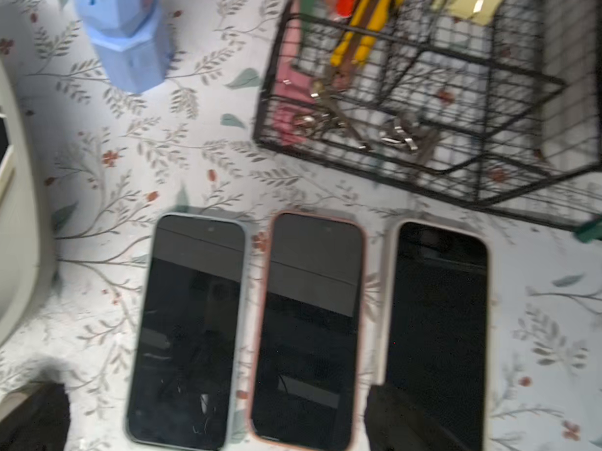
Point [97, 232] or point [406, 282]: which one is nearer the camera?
point [97, 232]
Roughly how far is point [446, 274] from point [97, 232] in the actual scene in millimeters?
270
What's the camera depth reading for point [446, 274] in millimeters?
283
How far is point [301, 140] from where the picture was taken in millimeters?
279
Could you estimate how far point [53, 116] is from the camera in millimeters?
236
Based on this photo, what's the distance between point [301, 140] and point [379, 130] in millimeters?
68
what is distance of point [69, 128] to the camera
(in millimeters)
238
